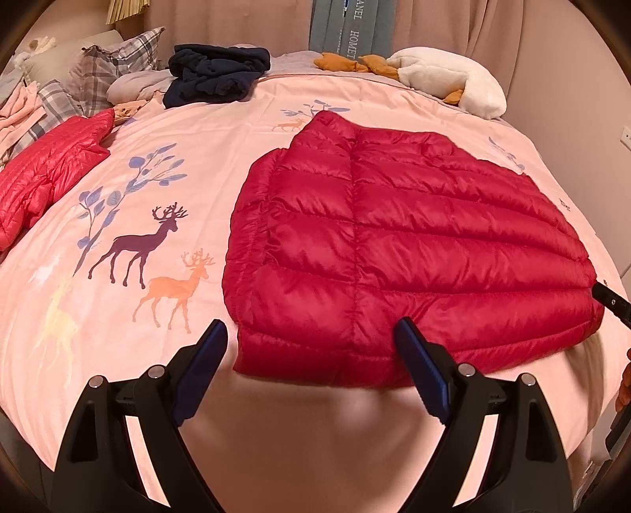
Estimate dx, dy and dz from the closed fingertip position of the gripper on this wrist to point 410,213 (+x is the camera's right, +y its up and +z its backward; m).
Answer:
(0.058, 0.061, -0.004)

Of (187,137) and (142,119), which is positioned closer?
(187,137)

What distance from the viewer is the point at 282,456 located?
0.323ft

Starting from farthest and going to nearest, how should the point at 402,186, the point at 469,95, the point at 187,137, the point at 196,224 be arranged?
the point at 469,95, the point at 187,137, the point at 196,224, the point at 402,186

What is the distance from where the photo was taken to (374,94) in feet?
1.810

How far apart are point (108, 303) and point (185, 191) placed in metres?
0.158

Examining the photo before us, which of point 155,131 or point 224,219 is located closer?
point 224,219

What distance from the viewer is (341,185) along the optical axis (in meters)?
0.148

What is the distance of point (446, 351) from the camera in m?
0.080

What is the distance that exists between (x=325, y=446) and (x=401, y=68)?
3.108 ft

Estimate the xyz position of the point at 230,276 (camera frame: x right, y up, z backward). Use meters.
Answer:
(-0.049, -0.012, -0.141)

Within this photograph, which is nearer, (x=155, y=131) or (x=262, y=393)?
(x=262, y=393)

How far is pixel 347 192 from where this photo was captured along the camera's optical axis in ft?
0.476

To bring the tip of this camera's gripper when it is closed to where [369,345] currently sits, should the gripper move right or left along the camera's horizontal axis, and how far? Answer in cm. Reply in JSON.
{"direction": "right", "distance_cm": 2.7}

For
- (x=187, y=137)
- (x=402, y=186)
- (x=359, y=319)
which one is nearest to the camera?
(x=359, y=319)

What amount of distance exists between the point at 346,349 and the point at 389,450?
7.4 centimetres

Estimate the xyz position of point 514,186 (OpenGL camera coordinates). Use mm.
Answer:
(186, 64, -159)

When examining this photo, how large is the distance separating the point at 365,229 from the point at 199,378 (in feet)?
0.360

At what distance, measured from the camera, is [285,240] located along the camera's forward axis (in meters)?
0.128

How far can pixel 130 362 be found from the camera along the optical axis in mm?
120

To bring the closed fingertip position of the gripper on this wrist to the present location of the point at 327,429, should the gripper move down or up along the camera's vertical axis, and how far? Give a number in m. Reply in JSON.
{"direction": "down", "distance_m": 0.062}

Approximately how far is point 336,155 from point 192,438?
21.6 centimetres

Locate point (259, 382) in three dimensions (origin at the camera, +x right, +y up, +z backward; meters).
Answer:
(-0.031, -0.074, -0.127)

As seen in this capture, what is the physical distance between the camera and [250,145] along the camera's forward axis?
336 millimetres

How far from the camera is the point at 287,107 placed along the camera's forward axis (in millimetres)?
492

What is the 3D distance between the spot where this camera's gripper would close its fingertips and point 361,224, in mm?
60

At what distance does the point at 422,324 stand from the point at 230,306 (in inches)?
4.17
